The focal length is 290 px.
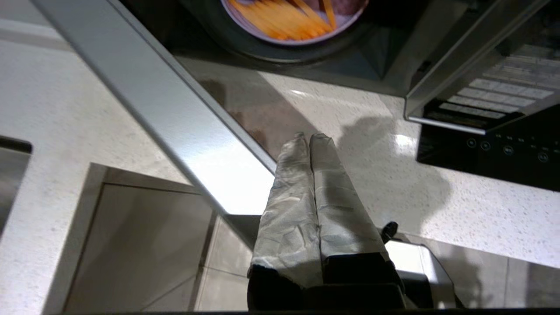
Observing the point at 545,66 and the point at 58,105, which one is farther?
the point at 58,105

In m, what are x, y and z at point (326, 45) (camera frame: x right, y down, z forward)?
(0.062, -0.157, 0.378)

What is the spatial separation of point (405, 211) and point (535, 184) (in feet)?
0.59

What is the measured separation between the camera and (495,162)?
39.3cm

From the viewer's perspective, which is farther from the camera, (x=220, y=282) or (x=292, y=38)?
(x=220, y=282)

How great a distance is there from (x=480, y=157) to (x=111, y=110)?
21.90 inches

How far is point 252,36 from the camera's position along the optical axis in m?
0.40

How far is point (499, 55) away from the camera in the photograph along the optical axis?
21.9 centimetres

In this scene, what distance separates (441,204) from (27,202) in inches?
24.51

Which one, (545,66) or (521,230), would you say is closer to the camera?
(545,66)

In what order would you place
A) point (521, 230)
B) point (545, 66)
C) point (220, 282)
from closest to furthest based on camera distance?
point (545, 66)
point (521, 230)
point (220, 282)

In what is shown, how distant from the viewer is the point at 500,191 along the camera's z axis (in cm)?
39.0

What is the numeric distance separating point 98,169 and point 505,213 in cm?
60.1

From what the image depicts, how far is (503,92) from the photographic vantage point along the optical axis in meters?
0.27

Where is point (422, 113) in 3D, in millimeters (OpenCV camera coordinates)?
(177, -60, 350)

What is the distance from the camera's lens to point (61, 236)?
0.43m

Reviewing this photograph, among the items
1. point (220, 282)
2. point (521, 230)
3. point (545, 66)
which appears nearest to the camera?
point (545, 66)

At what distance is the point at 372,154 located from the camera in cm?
41.2

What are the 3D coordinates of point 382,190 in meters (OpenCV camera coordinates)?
(0.145, 0.041, 0.403)

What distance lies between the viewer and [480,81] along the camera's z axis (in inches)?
10.12

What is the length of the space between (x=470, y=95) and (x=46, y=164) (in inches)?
23.20

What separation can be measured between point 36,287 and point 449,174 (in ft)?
2.04

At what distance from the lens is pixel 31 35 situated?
454mm
